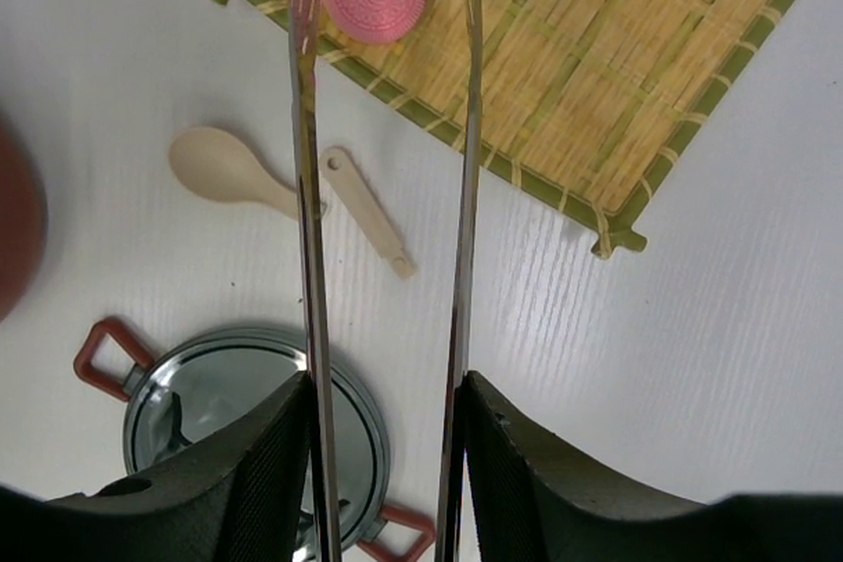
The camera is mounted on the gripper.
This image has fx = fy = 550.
Along the camera's viewing axis, the pink disc at <376, 3> is 230 mm out.
Taken left-right from the claw, the pink disc at <376, 3> is located 5 mm left.
